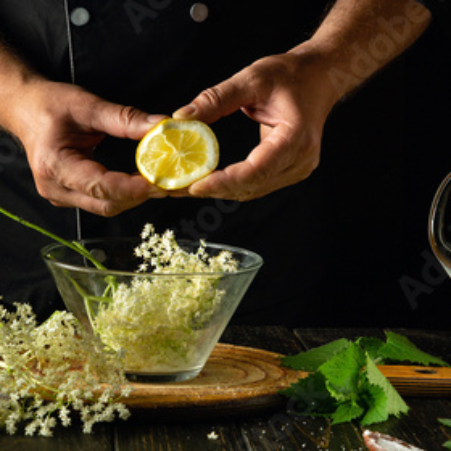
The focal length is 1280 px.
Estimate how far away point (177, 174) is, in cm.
108.5
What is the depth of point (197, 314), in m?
0.969
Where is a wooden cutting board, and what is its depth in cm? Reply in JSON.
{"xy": [260, 384], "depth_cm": 96.9}
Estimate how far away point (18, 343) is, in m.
0.951
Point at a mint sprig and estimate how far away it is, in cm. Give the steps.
Pixel: (353, 379)
Edges: (282, 393), (443, 361)
Apparent size = √((443 - 282)² + (393 - 361)²) = 164 px
True size ≈ 11.9 cm
Distance from the camera = focal length × true size / apparent size = 1280 × 11.9 / 164 = 92.9 cm
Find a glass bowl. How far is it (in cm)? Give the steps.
Pixel: (150, 305)
Edges: (55, 282), (227, 321)
Apparent size = √((227 - 55)² + (321 - 282)²) = 176 px
True size ≈ 13.5 cm
Distance from the camera = focal length × true size / apparent size = 1280 × 13.5 / 176 = 98.2 cm
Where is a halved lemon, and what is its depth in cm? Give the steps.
Pixel: (177, 153)
Edges: (137, 165), (216, 142)
Apparent size = √((216 - 137)² + (165 - 142)²) = 82 px
True size ≈ 6.9 cm
Distance from the camera = focal length × true size / apparent size = 1280 × 6.9 / 82 = 107.7 cm
